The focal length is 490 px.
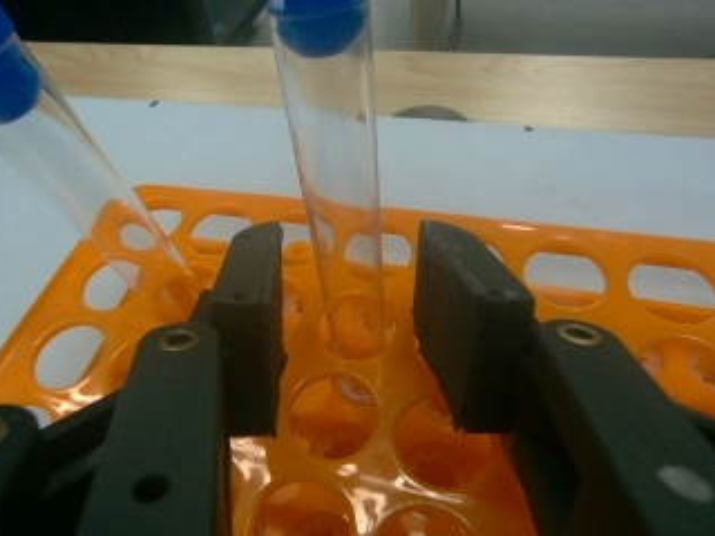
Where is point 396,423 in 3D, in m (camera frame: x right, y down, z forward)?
(0.008, 0.031, 0.099)

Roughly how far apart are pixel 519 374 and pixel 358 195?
38 millimetres

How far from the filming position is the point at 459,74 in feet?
0.984

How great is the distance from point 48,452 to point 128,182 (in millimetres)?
195

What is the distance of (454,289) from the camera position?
0.081m

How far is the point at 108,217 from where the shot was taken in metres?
0.094

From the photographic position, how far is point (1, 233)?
212mm

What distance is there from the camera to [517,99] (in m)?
0.279

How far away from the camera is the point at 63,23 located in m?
1.124

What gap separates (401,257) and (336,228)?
50 millimetres

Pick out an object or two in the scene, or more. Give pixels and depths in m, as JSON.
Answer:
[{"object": "orange tube rack", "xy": [624, 278], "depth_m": 0.118}]

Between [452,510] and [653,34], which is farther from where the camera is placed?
[653,34]

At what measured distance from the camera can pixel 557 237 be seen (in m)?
0.125

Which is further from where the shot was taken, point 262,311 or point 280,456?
point 280,456

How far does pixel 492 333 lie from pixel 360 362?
0.040 metres

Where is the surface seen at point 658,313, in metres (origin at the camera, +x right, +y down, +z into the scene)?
(0.066, 0.010, 0.113)

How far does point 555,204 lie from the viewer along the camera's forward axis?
7.89 inches

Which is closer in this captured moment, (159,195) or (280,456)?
(280,456)
